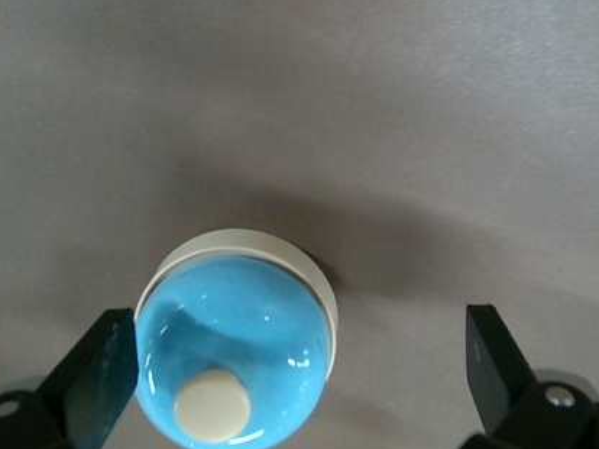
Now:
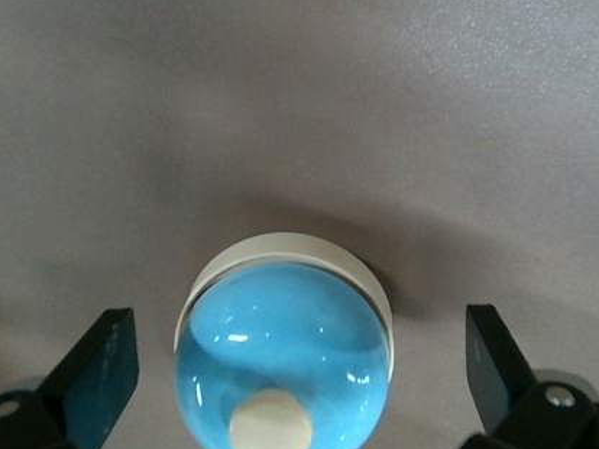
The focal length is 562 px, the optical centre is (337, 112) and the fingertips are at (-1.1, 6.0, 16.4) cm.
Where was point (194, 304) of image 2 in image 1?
[150, 294]
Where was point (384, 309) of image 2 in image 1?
[325, 297]
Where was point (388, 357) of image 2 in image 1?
[329, 342]
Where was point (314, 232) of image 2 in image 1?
[271, 227]
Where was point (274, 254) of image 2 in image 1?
[223, 248]
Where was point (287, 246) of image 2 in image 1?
[236, 241]
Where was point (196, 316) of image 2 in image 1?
[151, 304]
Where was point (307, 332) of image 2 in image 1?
[249, 319]
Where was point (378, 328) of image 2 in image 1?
[318, 315]
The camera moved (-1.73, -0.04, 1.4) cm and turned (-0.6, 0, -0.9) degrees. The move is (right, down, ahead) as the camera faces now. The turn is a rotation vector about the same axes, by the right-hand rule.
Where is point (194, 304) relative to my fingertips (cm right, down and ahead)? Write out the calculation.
Match in image 1: (150, 294)
Lens distortion: small
Corrected for the turn = (150, 294) rotated by (0.6, 0, 0.9) degrees = (148, 285)
Parallax in x = 148 - 194 = -46 px
Pixels from centre = 148 - 337 = -189 px
Depth = (focal length * move right - pixels from centre * move ahead) / parallax = (562 * (-1.73) - (-189) * 1.4) / (-46) = (-972.26 - (-264.6)) / (-46) = -707.66 / (-46) = 15.4 cm
Right of the camera = (x - centre x) * depth / focal length = (194 - 337) * 15.4 / 562 = -3.9 cm
Down from the camera = (y - centre y) * depth / focal length = (304 - 112) * 15.4 / 562 = 5.3 cm
Offset = (right, down, depth) - fingertips = (-3.9, 5.3, 15.4) - (-1.1, 6.0, 16.4) = (-2.8, -0.7, -1.0) cm
Would closing now pinch that exact spot? maybe
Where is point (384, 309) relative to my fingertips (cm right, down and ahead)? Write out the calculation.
Match in image 1: (325, 297)
Lens distortion: small
Corrected for the turn = (325, 297) rotated by (0.6, 0, 0.9) degrees = (322, 290)
Parallax in x = 322 - 384 = -62 px
Pixels from centre = 322 - 337 = -15 px
Depth = (focal length * move right - pixels from centre * move ahead) / parallax = (562 * (-1.73) - (-15) * 1.4) / (-62) = (-972.26 - (-21)) / (-62) = -951.26 / (-62) = 15.3 cm
Right of the camera = (x - centre x) * depth / focal length = (384 - 337) * 15.3 / 562 = 1.3 cm
Down from the camera = (y - centre y) * depth / focal length = (309 - 112) * 15.3 / 562 = 5.4 cm
Offset = (right, down, depth) - fingertips = (1.3, 5.4, 15.3) - (-1.1, 6.0, 16.4) = (2.4, -0.6, -1.1) cm
Would closing now pinch that exact spot? maybe
